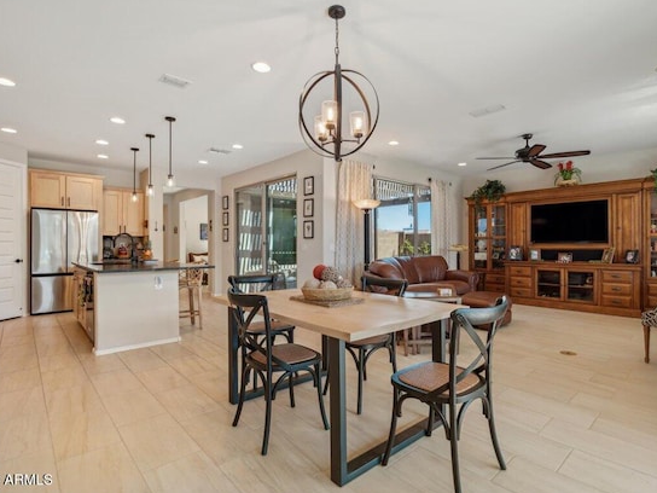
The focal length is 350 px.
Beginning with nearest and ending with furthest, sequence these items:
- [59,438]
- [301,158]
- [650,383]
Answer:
[59,438]
[650,383]
[301,158]

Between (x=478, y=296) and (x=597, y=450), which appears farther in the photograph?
(x=478, y=296)

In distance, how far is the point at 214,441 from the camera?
2.23 m

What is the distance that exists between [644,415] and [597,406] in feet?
0.89

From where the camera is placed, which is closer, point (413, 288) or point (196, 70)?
point (196, 70)

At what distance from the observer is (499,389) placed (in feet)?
9.20

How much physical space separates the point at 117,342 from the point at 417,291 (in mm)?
3634

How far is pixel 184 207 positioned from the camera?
10.8 meters

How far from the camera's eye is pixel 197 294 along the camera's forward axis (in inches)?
210

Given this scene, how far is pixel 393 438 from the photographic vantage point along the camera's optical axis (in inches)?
74.6

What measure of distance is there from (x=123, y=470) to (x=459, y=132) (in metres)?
4.89

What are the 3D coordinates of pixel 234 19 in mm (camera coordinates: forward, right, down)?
(2432, -624, -1530)

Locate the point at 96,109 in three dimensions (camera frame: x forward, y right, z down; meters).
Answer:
(4.11, -2.56, -1.52)

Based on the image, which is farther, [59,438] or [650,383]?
[650,383]

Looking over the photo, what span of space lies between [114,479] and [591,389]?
132 inches

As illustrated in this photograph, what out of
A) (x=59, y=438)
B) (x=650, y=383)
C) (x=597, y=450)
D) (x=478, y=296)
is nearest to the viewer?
(x=597, y=450)

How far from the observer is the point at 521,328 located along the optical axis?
186 inches

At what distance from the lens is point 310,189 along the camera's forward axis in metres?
5.57

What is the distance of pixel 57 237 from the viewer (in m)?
6.31

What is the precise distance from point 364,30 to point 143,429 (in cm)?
309

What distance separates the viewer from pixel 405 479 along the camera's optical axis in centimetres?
181

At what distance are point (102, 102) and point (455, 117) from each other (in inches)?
155

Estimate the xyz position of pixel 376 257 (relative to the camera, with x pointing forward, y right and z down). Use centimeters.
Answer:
(636, 88, 21)
